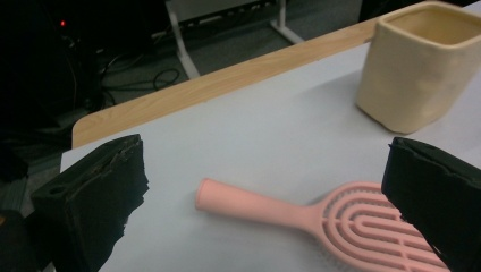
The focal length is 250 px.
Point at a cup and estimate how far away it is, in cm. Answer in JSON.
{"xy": [423, 59], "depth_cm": 21.5}
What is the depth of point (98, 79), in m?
1.497
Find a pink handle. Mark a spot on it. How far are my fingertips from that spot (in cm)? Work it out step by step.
Where the fingertips would meet: at (261, 152), depth: about 11.4 cm
Pink handle: at (222, 200), depth: about 21.4 cm
Forward = object depth - fingertip depth = 21.4 - 11.4 = 10.0 cm
Right of the fingertips: about -2.5 cm
Down from the fingertips: about 4.8 cm
Total distance = sqrt(forward^2 + right^2 + down^2) = sqrt(10.0^2 + (-2.5)^2 + 4.8^2) = 11.4 cm
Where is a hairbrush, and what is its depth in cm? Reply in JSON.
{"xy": [353, 221], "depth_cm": 19.2}
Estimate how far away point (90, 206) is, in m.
0.063
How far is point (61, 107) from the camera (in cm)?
131.8
